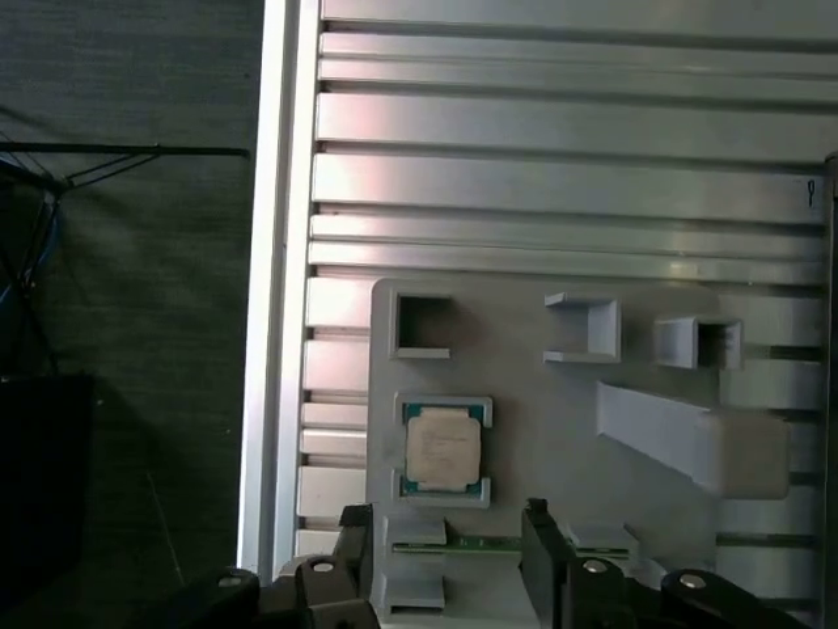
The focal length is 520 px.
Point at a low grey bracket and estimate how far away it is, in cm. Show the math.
Position in the image: (697, 341)
Edges: (655, 342), (741, 342)
Size in pixels = 741 - 655 = 86 px
True size ≈ 4.7 cm
Distance = focal length * true size / size in pixels = 520 * 4.7 / 86 = 28.4 cm
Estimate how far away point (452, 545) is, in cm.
30.0
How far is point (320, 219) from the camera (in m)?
0.33
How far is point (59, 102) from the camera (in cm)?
122.1
